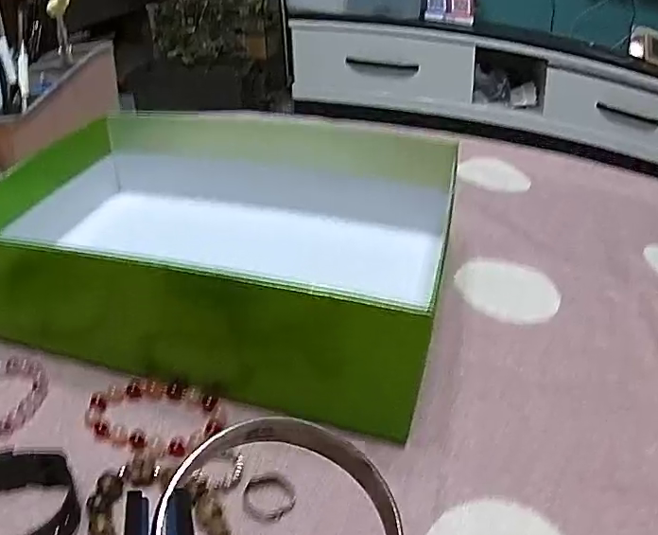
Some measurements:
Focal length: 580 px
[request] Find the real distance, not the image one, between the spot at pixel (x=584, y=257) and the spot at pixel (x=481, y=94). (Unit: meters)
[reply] 1.569
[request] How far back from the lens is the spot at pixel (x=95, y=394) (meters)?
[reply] 0.262
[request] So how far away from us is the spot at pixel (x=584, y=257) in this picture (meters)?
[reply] 0.419
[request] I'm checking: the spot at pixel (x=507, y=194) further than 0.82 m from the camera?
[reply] No.
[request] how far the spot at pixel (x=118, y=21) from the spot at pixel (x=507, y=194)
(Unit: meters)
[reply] 3.651
